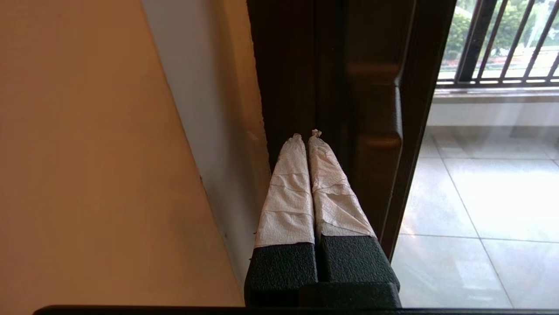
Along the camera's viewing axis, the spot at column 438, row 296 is 1.13 meters out.
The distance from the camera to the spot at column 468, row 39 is 1.68 meters.
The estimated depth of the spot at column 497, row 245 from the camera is 1.27 meters.
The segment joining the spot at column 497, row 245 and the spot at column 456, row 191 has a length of 0.35 meters.
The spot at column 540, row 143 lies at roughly 1.76 meters from the camera.
